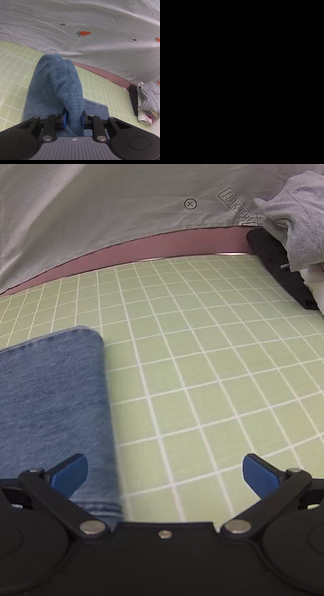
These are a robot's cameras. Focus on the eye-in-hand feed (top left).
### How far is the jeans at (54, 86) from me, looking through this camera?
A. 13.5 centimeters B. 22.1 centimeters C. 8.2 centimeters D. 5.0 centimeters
A

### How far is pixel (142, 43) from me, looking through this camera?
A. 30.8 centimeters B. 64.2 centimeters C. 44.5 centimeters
C

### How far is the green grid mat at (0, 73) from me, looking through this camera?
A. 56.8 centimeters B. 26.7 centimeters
B

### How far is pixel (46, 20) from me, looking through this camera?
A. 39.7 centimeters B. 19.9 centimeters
A

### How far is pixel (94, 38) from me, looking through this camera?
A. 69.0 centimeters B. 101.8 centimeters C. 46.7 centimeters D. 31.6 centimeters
C

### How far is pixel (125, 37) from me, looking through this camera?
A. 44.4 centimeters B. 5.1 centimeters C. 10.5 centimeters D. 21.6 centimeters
A

